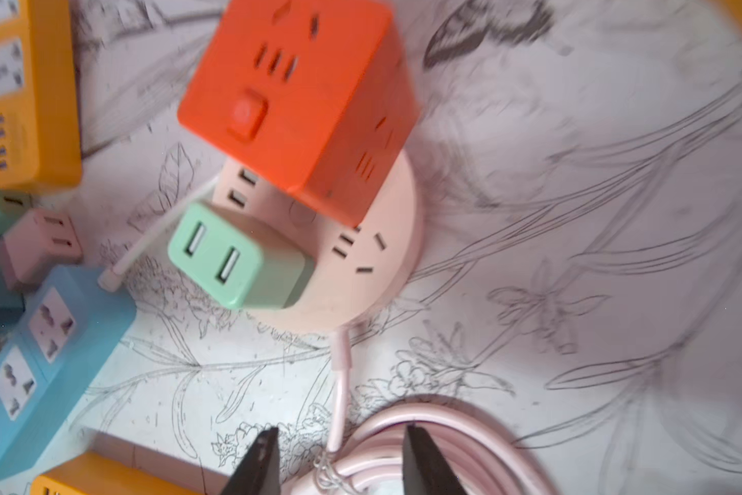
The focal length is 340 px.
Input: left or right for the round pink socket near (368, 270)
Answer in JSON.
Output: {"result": "right"}
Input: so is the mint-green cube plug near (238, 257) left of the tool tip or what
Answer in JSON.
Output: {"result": true}
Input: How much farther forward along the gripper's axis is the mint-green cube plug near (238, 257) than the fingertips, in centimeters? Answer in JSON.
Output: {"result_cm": 5.0}
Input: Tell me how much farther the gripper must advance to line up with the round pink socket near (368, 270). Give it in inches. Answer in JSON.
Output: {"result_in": 2.8}
